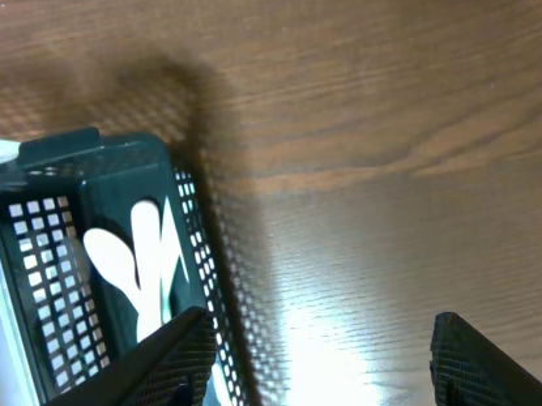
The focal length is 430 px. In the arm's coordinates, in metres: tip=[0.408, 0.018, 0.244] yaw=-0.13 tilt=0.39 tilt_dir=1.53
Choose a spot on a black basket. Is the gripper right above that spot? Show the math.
Black basket: at (67, 189)
Where the gripper would land: (333, 217)
Gap right in the image ~ -0.213 m
Gap up in the image ~ 0.022 m
Image right, in the arm's axes = (cos(yaw), sin(yaw)) = (cos(-0.13), sin(-0.13)) = (0.992, -0.130)
Image up, in the arm's axes = (-sin(yaw), cos(yaw)) = (0.130, 0.992)
Move = gap right * image right + gap up * image up = -0.213 * (0.992, -0.130) + 0.022 * (0.130, 0.992) = (-0.208, 0.050) m
Goal = tip + move = (0.408, 0.018) + (-0.208, 0.050) = (0.200, 0.068) m
Length of the move = sqrt((-0.208)**2 + 0.050**2) = 0.214 m
Lined up (within 0.02 m)? 0.214 >= 0.02, so no
